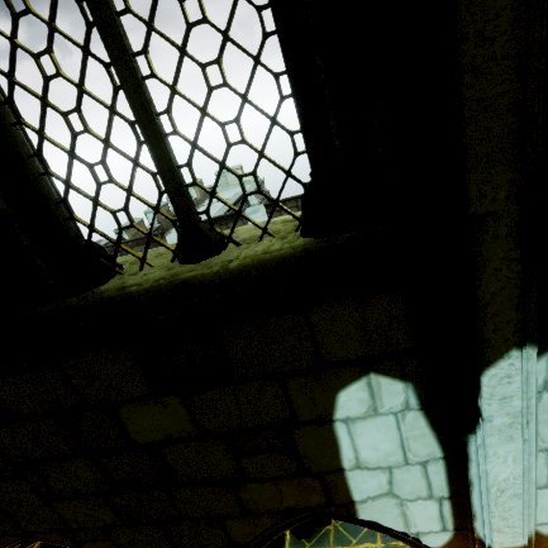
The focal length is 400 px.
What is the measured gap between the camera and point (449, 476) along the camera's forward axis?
9.20 feet

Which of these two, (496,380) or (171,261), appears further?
(171,261)

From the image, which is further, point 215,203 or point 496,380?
point 215,203

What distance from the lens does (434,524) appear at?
303cm

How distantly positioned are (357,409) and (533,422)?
1.16 metres

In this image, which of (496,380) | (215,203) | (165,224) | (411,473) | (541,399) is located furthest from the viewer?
(215,203)

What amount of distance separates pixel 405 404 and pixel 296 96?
198cm

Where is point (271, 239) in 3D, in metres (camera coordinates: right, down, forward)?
(-0.01, -0.20, 2.56)

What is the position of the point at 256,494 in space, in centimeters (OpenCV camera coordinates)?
(-15, 184, 318)

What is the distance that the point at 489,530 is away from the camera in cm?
284

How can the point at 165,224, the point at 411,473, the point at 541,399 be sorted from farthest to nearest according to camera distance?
1. the point at 165,224
2. the point at 411,473
3. the point at 541,399

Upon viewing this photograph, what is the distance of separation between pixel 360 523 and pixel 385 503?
0.45m

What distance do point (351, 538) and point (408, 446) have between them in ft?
20.6

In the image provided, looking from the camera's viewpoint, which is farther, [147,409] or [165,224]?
[165,224]

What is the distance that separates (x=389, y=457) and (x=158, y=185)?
7.99ft

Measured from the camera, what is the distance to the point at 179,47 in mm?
2263

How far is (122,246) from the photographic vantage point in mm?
2775

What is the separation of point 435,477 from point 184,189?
8.87 ft

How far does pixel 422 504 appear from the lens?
2.97m

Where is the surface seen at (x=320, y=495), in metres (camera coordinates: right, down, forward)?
(0.38, 1.81, 3.08)

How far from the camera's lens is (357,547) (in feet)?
23.8

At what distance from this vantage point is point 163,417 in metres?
2.97

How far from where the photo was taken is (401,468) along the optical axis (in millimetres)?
2839
